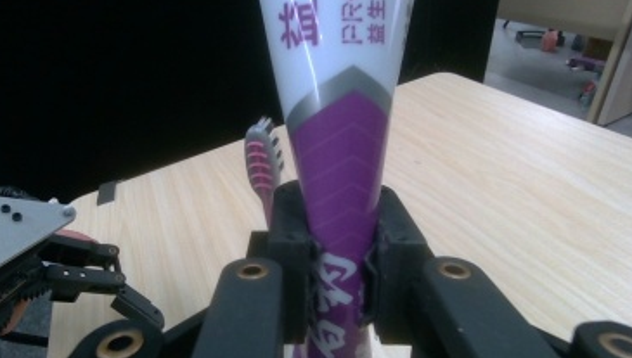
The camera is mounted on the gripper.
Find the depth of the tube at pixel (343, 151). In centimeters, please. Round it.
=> 7 cm
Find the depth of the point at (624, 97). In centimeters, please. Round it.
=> 162 cm
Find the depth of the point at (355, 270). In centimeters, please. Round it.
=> 8 cm
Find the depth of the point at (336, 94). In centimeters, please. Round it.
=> 7 cm
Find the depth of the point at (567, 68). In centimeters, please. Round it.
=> 224 cm
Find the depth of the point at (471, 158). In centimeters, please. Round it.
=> 43 cm
